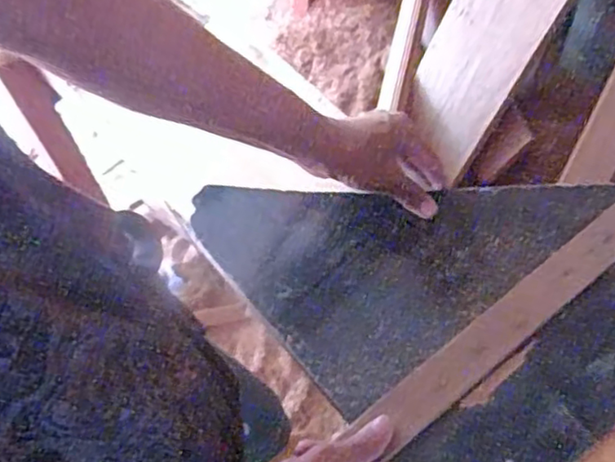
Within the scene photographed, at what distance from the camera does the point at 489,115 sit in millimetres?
1242

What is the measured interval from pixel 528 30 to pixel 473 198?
0.75m

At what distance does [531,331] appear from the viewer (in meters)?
0.51

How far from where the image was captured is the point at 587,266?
1.751ft

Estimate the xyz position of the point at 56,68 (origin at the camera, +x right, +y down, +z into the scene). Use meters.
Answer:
(-0.162, -0.103, 0.445)

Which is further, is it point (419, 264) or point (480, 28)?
point (480, 28)

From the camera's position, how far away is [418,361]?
516 mm

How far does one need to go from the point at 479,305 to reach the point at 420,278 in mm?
58

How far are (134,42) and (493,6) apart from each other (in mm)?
983

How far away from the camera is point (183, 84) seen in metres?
0.48

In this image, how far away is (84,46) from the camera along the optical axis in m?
0.45

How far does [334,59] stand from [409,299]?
1120 millimetres

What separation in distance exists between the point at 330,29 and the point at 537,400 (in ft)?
4.18

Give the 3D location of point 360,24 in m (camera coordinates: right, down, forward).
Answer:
(0.132, -0.484, 1.558)

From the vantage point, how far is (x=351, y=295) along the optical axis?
565mm

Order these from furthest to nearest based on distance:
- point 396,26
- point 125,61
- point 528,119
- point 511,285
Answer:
point 396,26
point 528,119
point 511,285
point 125,61

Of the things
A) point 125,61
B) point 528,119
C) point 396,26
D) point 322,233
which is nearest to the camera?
point 125,61

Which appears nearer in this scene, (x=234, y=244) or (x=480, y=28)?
(x=234, y=244)

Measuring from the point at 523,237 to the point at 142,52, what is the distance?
13.73 inches

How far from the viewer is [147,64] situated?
1.525 ft

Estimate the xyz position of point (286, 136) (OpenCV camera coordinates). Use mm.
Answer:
(-15, -73, 518)

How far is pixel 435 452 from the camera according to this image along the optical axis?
1.528 ft
